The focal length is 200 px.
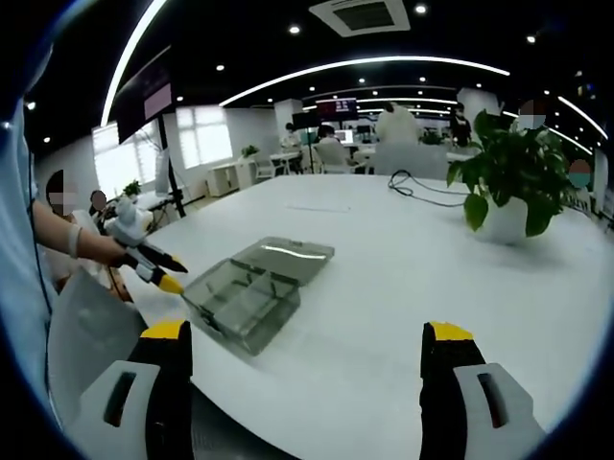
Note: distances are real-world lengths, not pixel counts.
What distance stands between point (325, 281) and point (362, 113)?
21.397ft

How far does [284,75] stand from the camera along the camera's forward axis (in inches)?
143.36

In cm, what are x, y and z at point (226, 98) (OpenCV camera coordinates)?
(-224.2, -379.4, 438.4)

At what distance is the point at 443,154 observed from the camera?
92.5cm

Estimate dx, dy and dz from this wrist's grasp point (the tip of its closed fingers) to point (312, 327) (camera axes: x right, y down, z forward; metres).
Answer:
(0.002, 0.064, 0.130)

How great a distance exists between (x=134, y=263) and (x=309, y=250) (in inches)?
13.19

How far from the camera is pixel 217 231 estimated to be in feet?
2.02

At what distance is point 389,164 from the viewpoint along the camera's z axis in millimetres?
1090

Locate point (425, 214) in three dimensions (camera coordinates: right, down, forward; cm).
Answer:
(35.8, -6.2, 54.2)

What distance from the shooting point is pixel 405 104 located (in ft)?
15.75

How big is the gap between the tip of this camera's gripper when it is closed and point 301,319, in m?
0.16

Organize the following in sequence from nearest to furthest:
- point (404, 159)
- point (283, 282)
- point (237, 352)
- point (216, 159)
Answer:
1. point (237, 352)
2. point (283, 282)
3. point (404, 159)
4. point (216, 159)

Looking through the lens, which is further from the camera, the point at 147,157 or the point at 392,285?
the point at 147,157

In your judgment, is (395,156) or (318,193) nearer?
(318,193)

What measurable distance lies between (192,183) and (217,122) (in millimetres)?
1883

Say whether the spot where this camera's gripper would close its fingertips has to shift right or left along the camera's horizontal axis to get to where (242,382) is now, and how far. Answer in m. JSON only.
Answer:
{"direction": "left", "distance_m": 0.080}

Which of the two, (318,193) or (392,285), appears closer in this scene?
(392,285)

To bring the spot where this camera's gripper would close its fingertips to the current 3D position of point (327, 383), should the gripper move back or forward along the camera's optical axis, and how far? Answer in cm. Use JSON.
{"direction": "forward", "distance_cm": 5.1}

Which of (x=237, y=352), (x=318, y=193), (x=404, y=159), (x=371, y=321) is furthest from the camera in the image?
(x=404, y=159)

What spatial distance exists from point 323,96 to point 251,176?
11.837 feet

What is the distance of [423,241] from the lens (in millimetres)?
406

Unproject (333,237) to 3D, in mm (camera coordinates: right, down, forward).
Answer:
(62, 6, 486)

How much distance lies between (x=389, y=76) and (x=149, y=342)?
6.02 m

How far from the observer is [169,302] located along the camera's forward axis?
0.32 metres

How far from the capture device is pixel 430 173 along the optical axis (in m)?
0.98

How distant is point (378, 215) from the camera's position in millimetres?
572

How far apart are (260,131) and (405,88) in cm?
463.4
